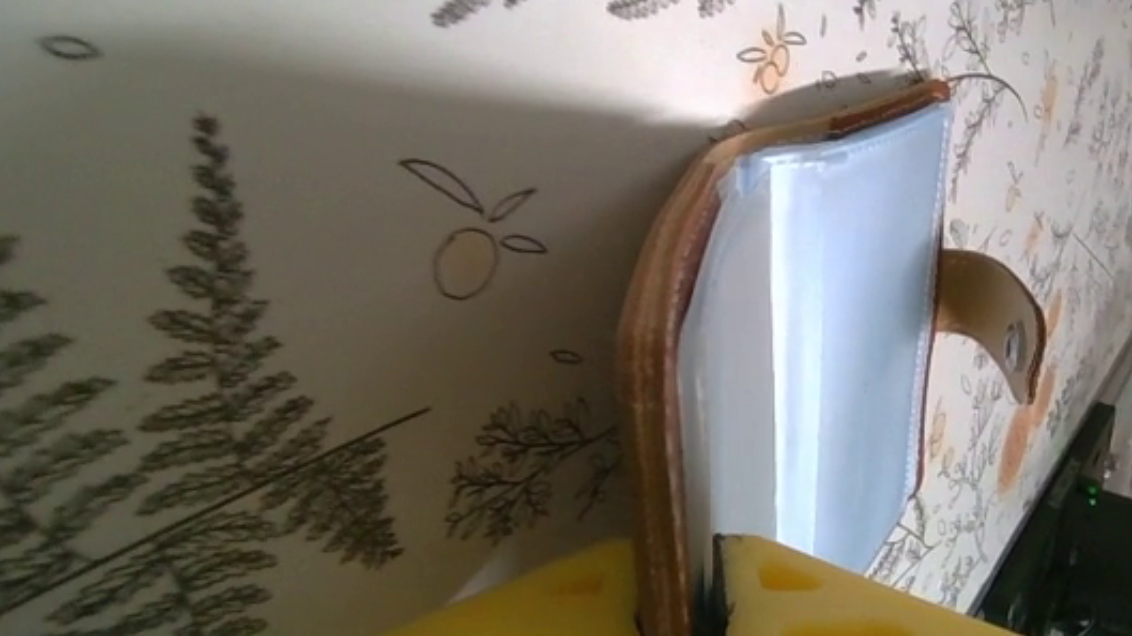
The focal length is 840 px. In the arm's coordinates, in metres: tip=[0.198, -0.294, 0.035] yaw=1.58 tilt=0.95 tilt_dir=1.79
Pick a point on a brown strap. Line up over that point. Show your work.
Brown strap: pixel (985, 305)
Where the gripper would land: (539, 510)
Offset right in the image ≈ 0.121 m
Offset up in the image ≈ -0.003 m
Image right, in the arm's axes = (cos(yaw), sin(yaw)) = (cos(1.58), sin(1.58)) = (-0.009, 1.000)
Image up, in the arm's axes = (-sin(yaw), cos(yaw)) = (-1.000, -0.009)
Move = offset right × image right + offset up × image up = 0.121 × (-0.009, 1.000) + (-0.003) × (-1.000, -0.009) = (0.002, 0.121) m
Target = tip + move = (0.198, -0.294) + (0.002, 0.121) = (0.200, -0.173) m
Length of the move = √(0.002² + 0.121²) = 0.121 m
Already lined up (within 0.02 m)? 0.121 ≥ 0.02, so no
